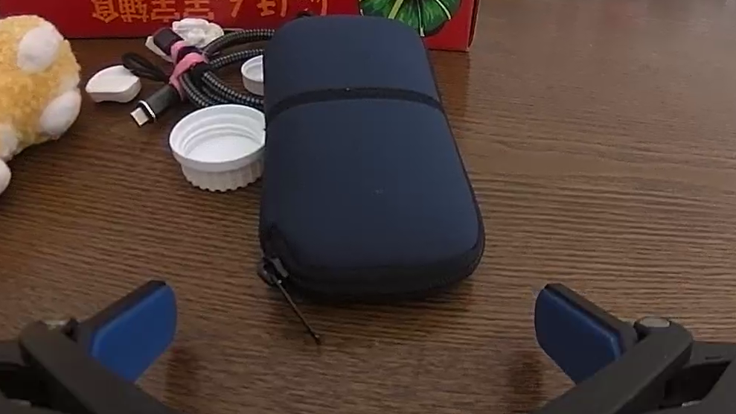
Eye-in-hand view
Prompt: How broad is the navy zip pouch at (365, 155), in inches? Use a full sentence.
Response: Side to side, the width of the navy zip pouch at (365, 155) is about 2.7 in.

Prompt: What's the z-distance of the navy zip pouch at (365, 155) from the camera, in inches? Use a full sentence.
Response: The distance from the camera to the navy zip pouch at (365, 155) is 7.1 in.

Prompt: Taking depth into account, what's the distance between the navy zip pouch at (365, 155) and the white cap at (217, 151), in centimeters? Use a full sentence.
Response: distance from the navy zip pouch at (365, 155) to the white cap at (217, 151) is roughly 6.5 cm

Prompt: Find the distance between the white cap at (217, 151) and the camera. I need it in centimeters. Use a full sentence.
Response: The estimated depth of the white cap at (217, 151) from the camera is 21.2 cm.

